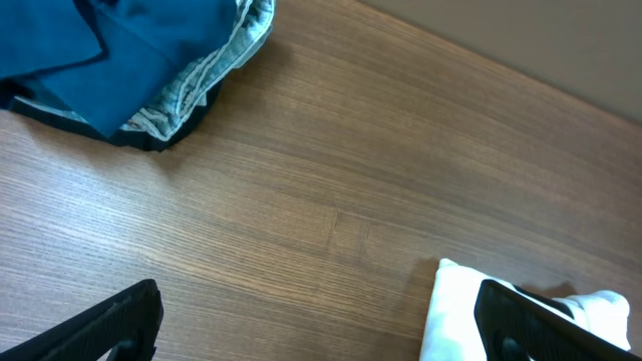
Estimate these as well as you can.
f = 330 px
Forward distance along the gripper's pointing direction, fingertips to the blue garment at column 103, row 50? Something like 173 millimeters.
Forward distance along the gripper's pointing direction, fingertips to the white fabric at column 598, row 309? Something like 166 millimeters.
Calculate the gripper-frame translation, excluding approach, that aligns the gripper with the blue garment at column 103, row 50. Correction is 153 millimeters left and 55 millimeters up.
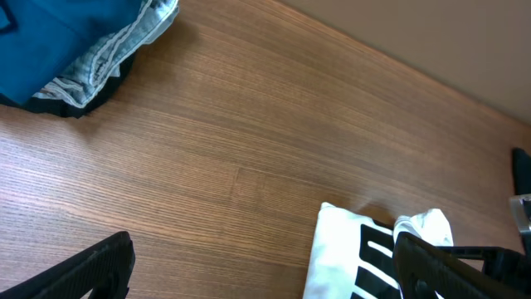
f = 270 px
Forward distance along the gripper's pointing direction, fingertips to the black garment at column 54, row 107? Something like 181 millimeters.
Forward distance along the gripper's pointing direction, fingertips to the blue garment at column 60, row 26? Something like 159 millimeters.
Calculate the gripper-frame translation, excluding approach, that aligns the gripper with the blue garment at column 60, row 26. Correction is 161 millimeters left and 67 millimeters up.
